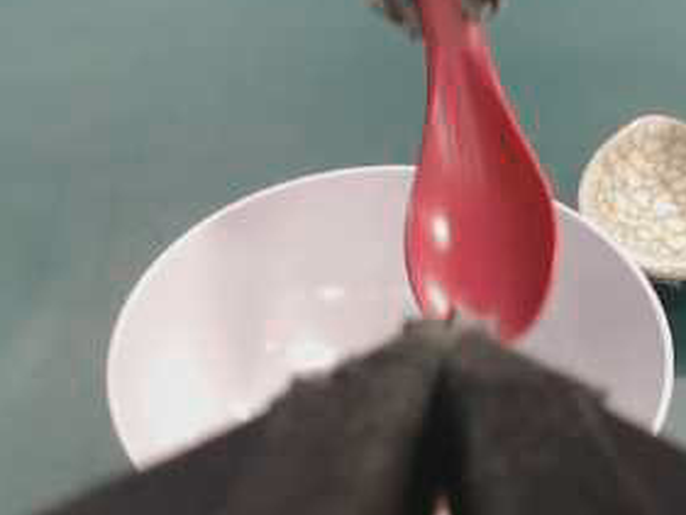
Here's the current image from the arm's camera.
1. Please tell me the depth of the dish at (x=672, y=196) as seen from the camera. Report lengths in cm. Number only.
49.1
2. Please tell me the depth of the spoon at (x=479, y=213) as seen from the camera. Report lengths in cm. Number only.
23.5
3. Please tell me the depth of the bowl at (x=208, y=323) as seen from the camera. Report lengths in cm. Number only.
43.7
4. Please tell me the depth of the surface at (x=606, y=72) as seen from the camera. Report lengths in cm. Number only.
56.2
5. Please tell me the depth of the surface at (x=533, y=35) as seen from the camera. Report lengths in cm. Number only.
57.8
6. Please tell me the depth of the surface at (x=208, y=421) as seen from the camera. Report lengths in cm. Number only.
42.5
